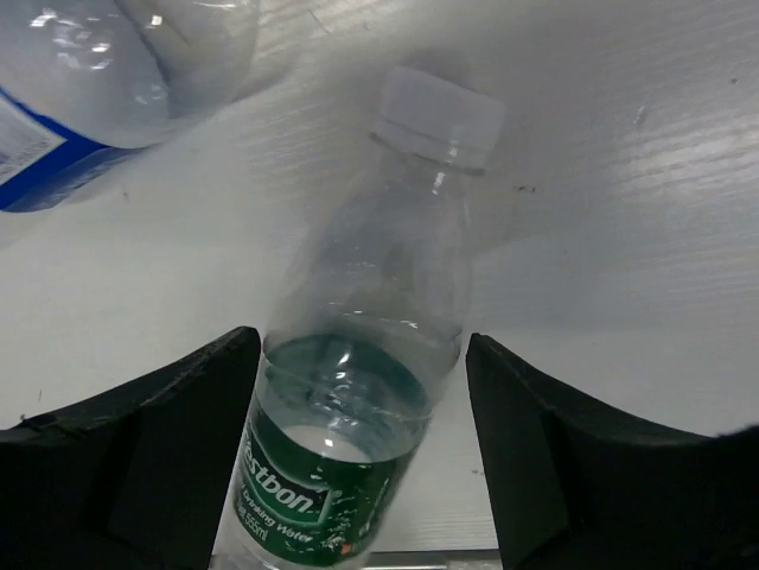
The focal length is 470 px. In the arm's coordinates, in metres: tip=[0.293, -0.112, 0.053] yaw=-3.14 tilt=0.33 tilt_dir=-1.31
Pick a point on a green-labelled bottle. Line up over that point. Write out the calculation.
Green-labelled bottle: pixel (344, 475)
Going straight down, the gripper lands at: (360, 341)
Offset right in the image ≈ 0.001 m
Offset up in the image ≈ -0.011 m
Image right, in the arm's axes = (cos(yaw), sin(yaw)) = (cos(-3.14), sin(-3.14)) = (-1.000, -0.002)
Image up, in the arm's axes = (-sin(yaw), cos(yaw)) = (0.002, -1.000)
Move = offset right · image right + offset up · image up = 0.001 · (-1.000, -0.002) + (-0.011) · (0.002, -1.000) = (-0.001, 0.011) m
Target = tip + move = (0.293, -0.112) + (-0.001, 0.011) = (0.292, -0.101) m
Distance to move = √((-0.001)² + 0.011²) = 0.011 m
Lined up to begin with (within 0.02 m)? 0.011 < 0.02, so yes
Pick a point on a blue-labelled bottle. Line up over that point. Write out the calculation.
Blue-labelled bottle: pixel (59, 120)
Going straight down, the gripper lands at: (360, 341)
Offset right in the image ≈ -0.065 m
Offset up in the image ≈ 0.071 m
Image right, in the arm's axes = (cos(yaw), sin(yaw)) = (cos(-3.14), sin(-3.14)) = (-1.000, -0.002)
Image up, in the arm's axes = (-sin(yaw), cos(yaw)) = (0.002, -1.000)
Move = offset right · image right + offset up · image up = -0.065 · (-1.000, -0.002) + 0.071 · (0.002, -1.000) = (0.065, -0.071) m
Target = tip + move = (0.293, -0.112) + (0.065, -0.071) = (0.358, -0.183) m
Distance to move = √(0.065² + (-0.071)²) = 0.096 m
Lined up to begin with (within 0.02 m)? 0.096 ≥ 0.02, so no
